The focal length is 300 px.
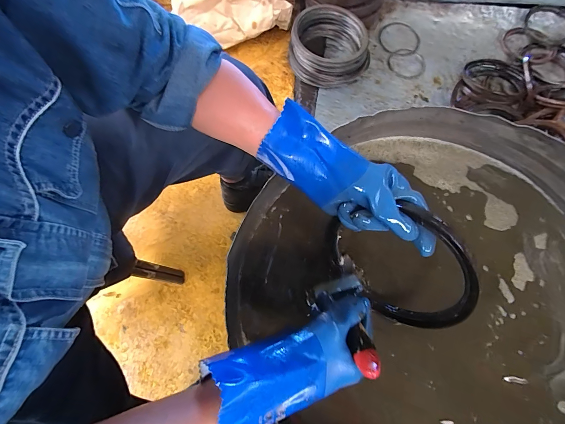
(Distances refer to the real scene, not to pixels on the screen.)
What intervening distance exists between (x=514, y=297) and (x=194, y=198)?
28.32 inches

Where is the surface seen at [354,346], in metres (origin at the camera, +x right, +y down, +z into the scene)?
(0.078, 0.145, 0.322)

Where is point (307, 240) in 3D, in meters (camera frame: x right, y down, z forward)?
(0.040, 0.045, 0.475)

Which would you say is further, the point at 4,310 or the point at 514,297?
the point at 514,297

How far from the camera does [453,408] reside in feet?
1.32

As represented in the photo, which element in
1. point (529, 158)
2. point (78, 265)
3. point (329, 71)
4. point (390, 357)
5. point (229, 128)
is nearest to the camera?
point (78, 265)

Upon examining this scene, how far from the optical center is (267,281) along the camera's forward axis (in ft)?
1.52

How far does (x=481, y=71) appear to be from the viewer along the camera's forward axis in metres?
0.88

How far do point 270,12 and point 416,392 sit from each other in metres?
0.97

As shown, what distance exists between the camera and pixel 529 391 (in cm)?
41.1

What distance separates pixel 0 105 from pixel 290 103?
0.23m

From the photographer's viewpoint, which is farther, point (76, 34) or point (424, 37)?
point (424, 37)

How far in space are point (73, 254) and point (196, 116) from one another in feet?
0.61

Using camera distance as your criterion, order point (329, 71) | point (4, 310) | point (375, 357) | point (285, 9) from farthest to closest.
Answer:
point (285, 9)
point (329, 71)
point (375, 357)
point (4, 310)

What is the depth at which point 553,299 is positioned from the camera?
44.9cm

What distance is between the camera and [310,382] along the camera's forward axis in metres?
0.29

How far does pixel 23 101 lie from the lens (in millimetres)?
212

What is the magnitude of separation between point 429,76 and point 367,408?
918mm

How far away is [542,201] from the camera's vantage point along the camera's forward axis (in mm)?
493

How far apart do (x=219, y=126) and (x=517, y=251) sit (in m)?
0.49

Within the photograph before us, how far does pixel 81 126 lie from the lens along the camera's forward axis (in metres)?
0.27

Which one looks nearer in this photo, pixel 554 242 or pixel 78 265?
pixel 78 265

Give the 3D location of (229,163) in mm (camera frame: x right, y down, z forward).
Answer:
(-82, -74, 456)
